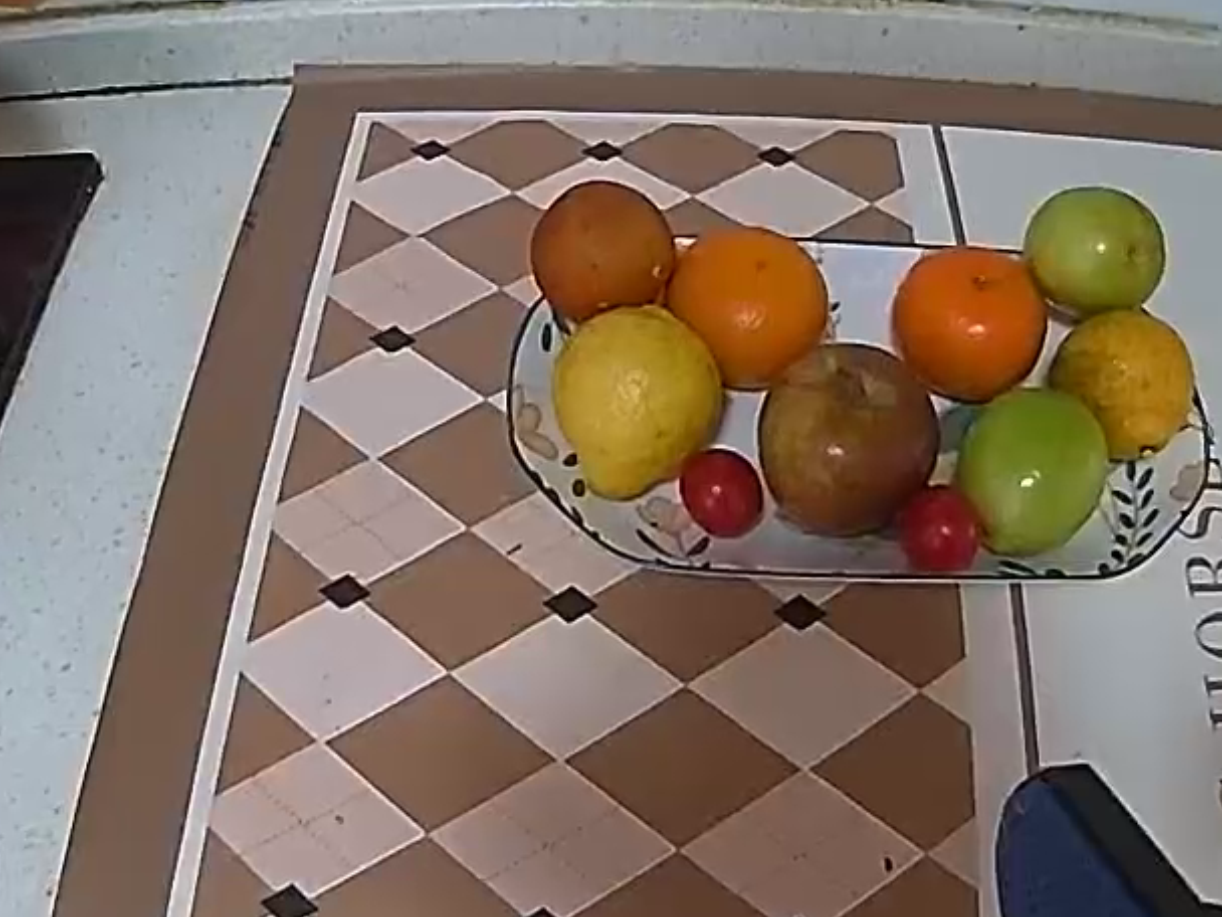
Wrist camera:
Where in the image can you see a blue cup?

No blue cup in view, so I can't say.

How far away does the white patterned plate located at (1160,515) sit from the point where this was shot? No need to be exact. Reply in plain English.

About 16 inches.

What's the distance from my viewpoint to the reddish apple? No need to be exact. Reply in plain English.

Roughly 16 inches from the viewpoint.

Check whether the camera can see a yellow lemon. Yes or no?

Yes

